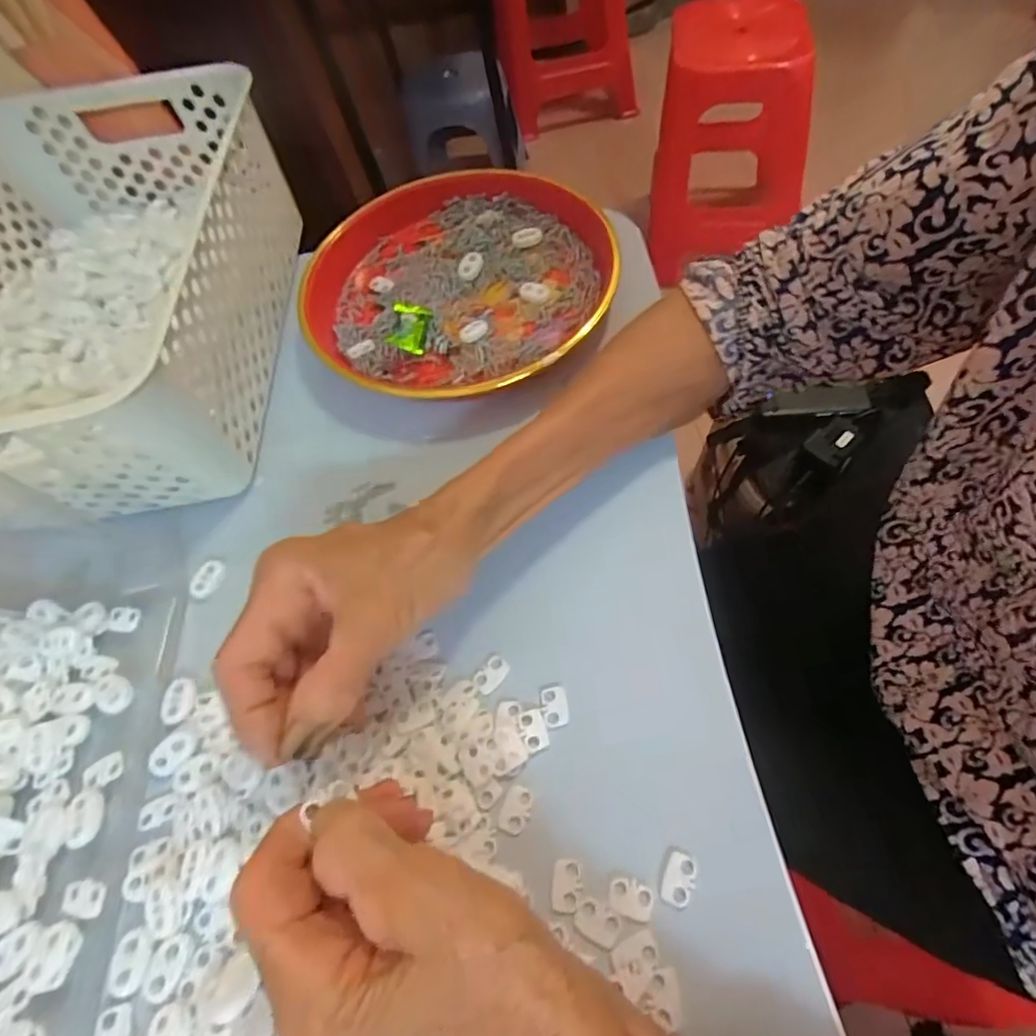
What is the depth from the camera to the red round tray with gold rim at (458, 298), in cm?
41.9
